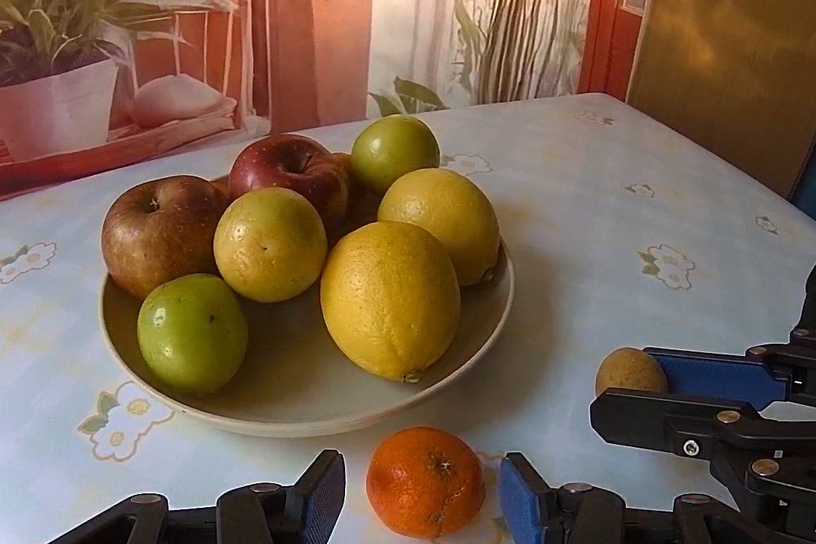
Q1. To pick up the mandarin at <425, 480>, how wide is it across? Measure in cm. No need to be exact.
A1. Roughly 4 centimeters.

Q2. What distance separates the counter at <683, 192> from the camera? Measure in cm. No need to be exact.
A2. Roughly 39 centimeters.

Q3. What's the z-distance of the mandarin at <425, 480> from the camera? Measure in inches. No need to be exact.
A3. Roughly 6 inches.

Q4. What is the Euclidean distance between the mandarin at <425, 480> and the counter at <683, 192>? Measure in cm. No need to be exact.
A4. Roughly 34 centimeters.

